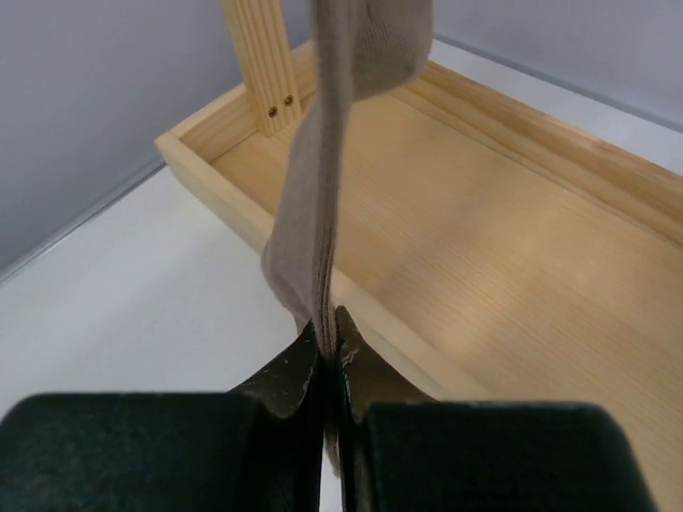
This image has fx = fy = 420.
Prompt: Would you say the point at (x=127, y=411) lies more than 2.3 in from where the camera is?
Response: Nope

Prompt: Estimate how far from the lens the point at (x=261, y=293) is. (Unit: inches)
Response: Estimated at 13.0 in.

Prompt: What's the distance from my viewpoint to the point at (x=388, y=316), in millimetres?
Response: Approximately 258 mm.

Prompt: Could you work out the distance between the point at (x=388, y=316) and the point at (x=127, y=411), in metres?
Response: Estimated: 0.230 m.

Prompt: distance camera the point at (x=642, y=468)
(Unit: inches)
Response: Estimated at 9.5 in.

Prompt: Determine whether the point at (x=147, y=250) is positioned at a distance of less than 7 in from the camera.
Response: Nope

